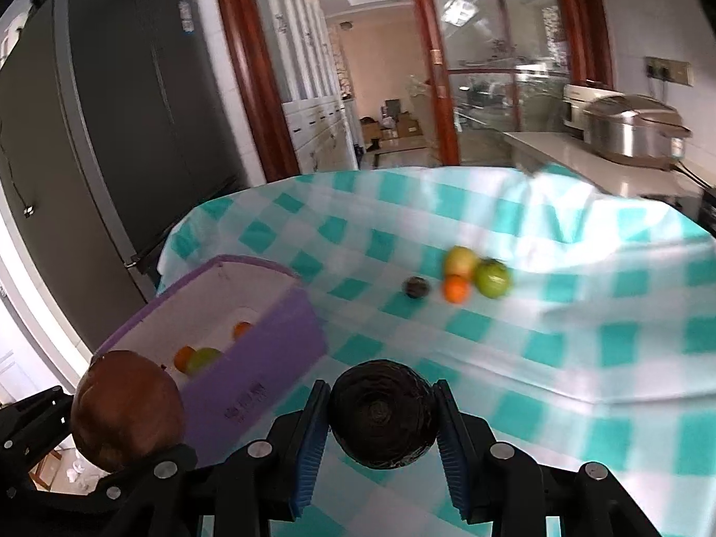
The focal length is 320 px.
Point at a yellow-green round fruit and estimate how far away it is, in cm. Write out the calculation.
Location: (460, 260)
Edge pixels: (444, 259), (476, 265)
Apparent span = √((476 − 444)² + (265 − 259)²) = 33 px
Physical span ≈ 5.2 cm
Depth = focal length × physical span / apparent span = 320 × 5.2 / 33 = 50.4 cm
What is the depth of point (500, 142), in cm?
142.3
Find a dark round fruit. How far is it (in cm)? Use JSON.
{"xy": [382, 413], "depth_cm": 10.5}
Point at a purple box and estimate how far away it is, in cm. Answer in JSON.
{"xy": [197, 312], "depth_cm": 50.5}
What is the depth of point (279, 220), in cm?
59.0
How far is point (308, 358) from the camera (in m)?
0.419
